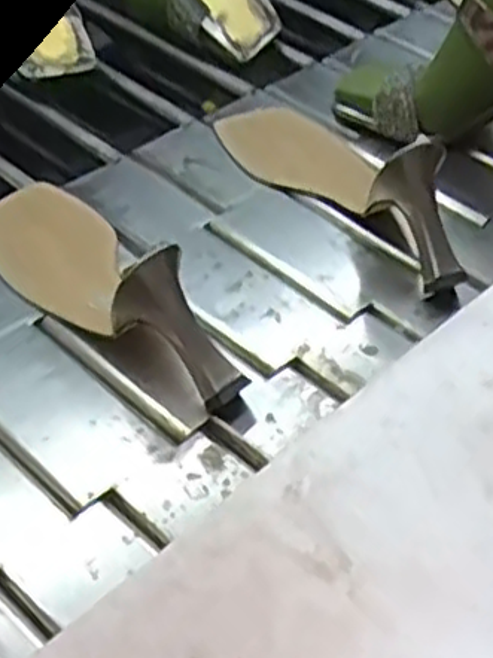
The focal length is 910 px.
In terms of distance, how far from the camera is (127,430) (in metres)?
0.47

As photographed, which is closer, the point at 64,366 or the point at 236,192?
the point at 64,366

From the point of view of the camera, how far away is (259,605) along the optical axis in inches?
13.06

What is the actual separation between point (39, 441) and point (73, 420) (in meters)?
0.02

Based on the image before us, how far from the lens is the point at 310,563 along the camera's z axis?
0.34 m

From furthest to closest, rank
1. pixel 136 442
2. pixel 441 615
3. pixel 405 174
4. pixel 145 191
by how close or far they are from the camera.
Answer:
pixel 145 191
pixel 405 174
pixel 136 442
pixel 441 615

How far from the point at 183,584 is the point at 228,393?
0.14 meters

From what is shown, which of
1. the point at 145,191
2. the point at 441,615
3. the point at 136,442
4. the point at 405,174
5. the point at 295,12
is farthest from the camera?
the point at 295,12

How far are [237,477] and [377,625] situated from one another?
0.449 feet

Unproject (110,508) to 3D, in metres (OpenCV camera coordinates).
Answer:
(-0.065, 0.086, 0.438)

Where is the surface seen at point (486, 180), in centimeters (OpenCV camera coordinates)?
(17.3, -10.6, 65.8)

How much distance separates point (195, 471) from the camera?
45.1 centimetres

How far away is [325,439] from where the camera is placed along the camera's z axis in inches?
15.49

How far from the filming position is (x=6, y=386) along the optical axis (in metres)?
0.50

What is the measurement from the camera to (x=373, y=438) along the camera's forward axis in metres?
0.39

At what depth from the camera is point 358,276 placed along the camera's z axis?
56.7 cm

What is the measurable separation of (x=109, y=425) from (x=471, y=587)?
21.5 centimetres

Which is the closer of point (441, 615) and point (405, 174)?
point (441, 615)

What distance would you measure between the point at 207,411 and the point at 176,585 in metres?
0.14

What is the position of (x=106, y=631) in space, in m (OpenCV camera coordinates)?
(-0.051, 0.110, 0.328)

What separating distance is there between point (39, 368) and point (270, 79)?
1.165 feet

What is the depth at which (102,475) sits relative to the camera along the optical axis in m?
0.45
